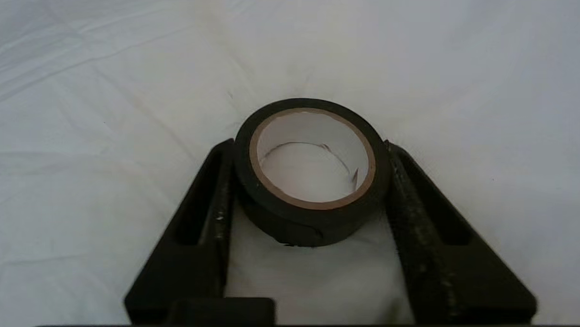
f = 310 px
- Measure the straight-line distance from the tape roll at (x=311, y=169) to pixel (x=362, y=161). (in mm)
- Approximately 22mm
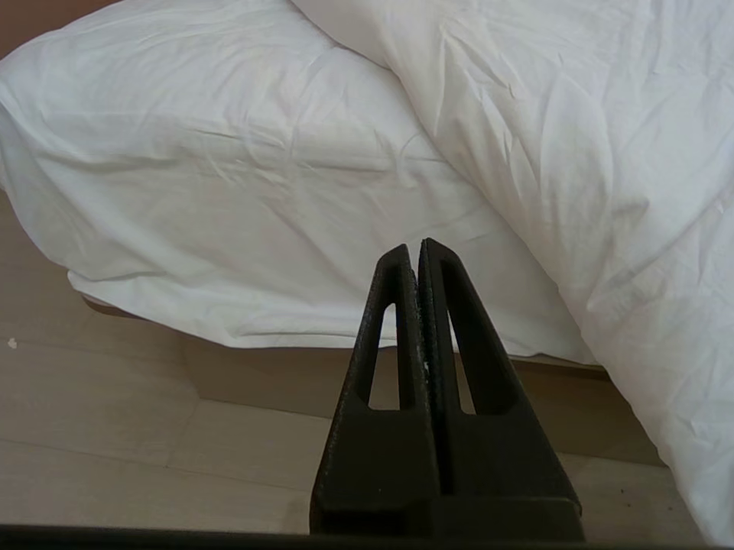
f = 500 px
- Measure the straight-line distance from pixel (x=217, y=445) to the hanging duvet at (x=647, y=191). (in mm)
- Approximately 716mm
